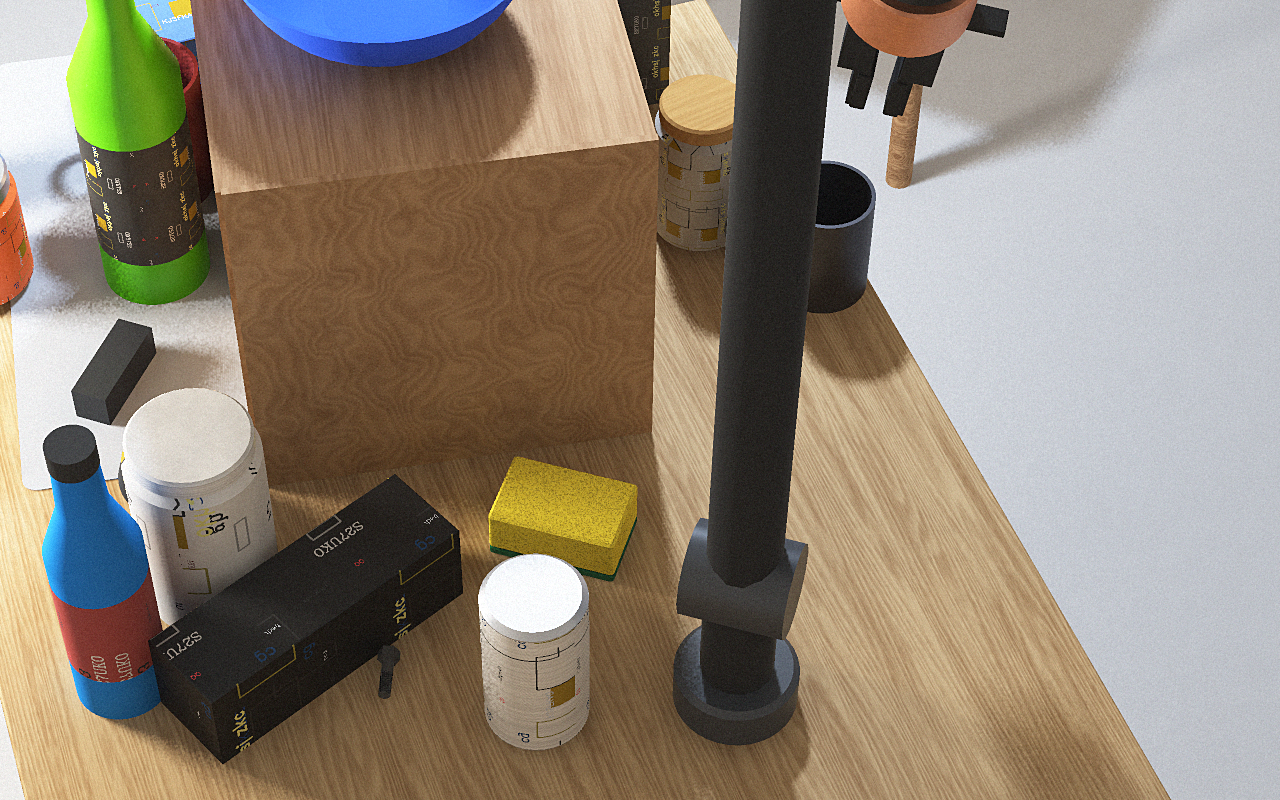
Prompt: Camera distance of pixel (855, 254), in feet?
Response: 6.1

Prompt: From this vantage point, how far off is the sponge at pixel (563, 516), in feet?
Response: 5.6

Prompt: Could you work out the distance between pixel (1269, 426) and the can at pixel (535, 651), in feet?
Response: 4.2

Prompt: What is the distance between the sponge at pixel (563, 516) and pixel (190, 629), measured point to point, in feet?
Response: 0.8

